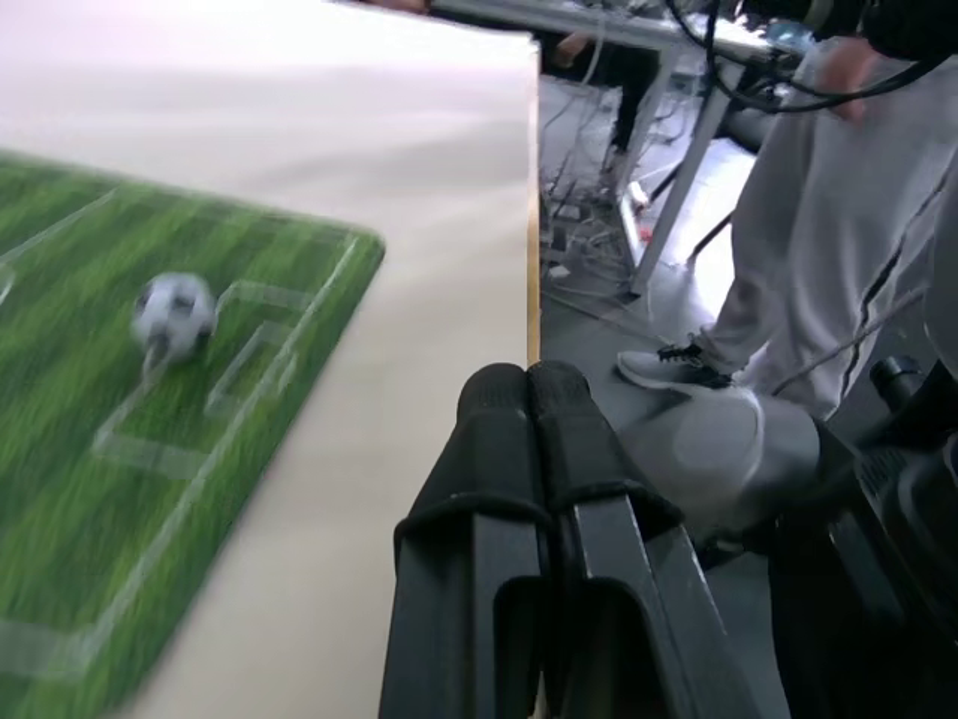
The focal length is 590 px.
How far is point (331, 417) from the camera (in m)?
0.18
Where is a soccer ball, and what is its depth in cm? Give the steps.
Pixel: (174, 310)
Edge pixels: (168, 273), (179, 361)
Span in the image = √((179 - 168)² + (361 - 273)²) = 89 px
True span ≈ 2.9 cm
Distance = focal length · true span / span in the image = 590 · 2.9 / 89 = 19.2 cm
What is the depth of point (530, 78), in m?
0.52
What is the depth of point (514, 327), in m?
0.23
